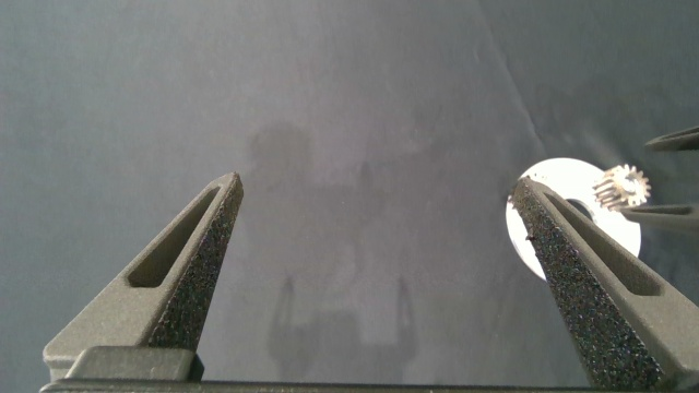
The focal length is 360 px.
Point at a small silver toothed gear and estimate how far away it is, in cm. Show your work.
Pixel: (623, 189)
Opposite edges: (617, 166), (625, 205)
Apparent size = √((625 - 617)² + (205 - 166)²) = 40 px
Physical size ≈ 4.1 cm
Depth = focal length × physical size / apparent size = 360 × 4.1 / 40 = 36.9 cm
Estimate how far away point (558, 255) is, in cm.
9.7
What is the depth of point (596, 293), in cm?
8.2
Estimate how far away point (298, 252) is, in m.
0.342
